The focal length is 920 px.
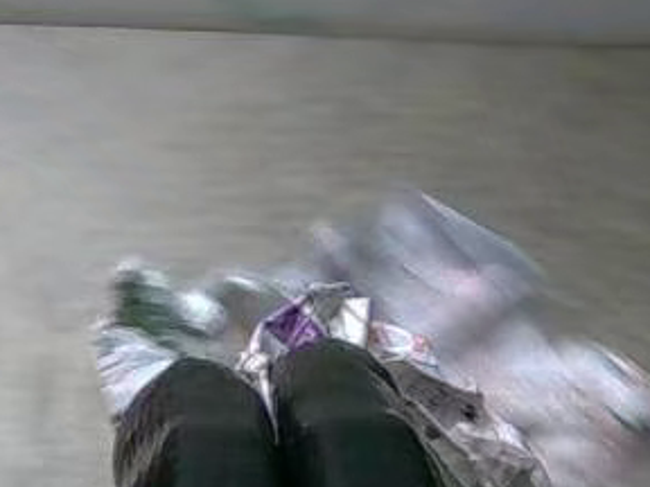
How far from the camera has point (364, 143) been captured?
108.3 centimetres

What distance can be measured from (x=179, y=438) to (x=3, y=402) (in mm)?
617

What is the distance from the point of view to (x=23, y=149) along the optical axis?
3.192ft

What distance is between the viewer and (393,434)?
0.074 metres

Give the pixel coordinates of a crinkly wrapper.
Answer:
[436,346]

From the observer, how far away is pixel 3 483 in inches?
22.54

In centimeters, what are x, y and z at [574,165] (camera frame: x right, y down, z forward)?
(27.6, -8.5, 109.9)

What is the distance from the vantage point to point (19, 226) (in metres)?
0.841

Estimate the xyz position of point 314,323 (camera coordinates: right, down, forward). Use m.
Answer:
(-0.002, 0.010, 0.117)

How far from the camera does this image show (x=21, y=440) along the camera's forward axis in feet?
1.991

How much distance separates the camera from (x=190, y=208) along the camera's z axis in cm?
90.5

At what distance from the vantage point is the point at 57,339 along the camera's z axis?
27.82 inches

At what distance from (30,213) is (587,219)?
1.846 ft
